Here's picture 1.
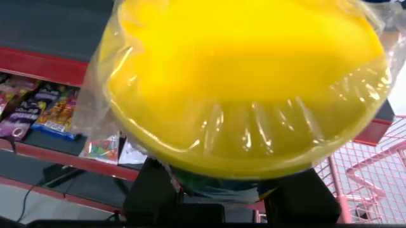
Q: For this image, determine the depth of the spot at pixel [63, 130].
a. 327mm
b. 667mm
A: b
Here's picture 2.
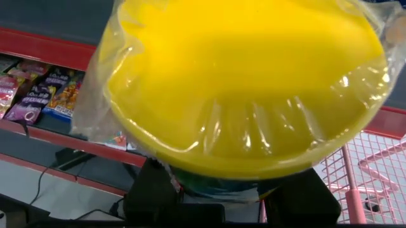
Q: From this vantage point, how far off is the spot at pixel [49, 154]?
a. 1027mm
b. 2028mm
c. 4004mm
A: a
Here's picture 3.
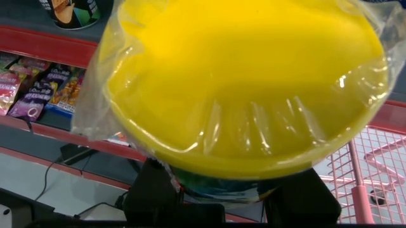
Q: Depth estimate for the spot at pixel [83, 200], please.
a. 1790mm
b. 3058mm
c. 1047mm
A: c
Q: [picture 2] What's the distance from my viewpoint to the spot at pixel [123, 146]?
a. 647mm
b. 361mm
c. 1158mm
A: a
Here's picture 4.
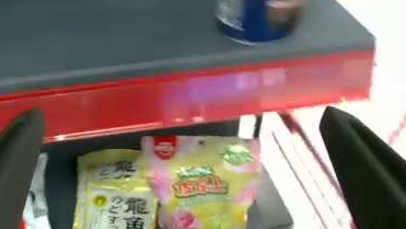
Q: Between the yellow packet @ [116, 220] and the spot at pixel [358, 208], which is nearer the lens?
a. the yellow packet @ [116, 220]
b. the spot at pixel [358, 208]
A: b
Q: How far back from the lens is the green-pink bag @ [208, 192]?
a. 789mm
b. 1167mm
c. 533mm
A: c
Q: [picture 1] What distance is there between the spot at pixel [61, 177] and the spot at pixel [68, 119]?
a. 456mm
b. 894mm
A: a
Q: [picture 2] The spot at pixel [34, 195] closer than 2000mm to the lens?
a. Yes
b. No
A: a
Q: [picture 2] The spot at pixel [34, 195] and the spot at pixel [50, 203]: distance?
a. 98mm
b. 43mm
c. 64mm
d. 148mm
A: a
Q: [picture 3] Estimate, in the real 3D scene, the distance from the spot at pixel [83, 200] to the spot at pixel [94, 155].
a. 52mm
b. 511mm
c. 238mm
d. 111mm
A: c
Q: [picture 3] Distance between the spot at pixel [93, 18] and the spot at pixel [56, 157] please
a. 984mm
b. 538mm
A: a
